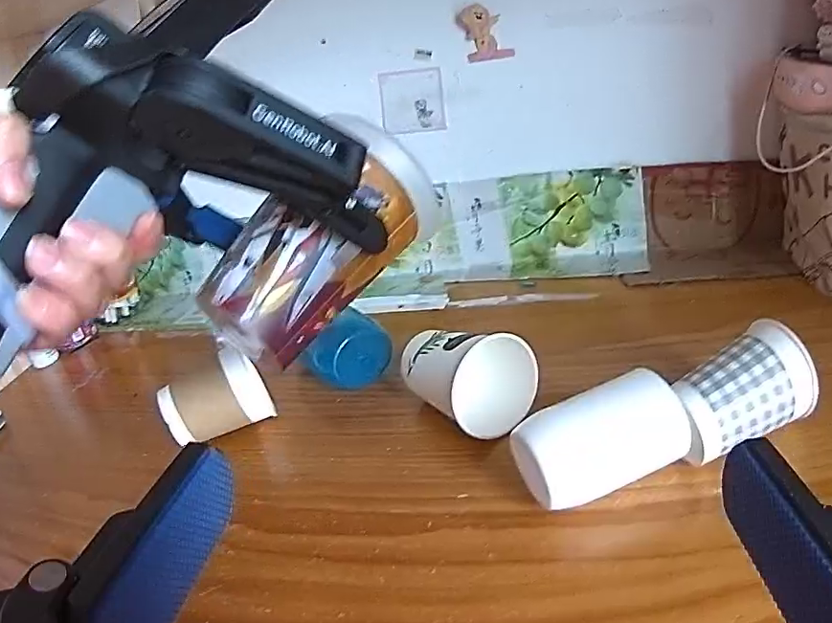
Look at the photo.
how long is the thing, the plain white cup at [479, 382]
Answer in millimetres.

94 millimetres

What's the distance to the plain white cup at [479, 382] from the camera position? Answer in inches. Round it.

15 inches

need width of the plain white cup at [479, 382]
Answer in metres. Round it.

0.07 metres

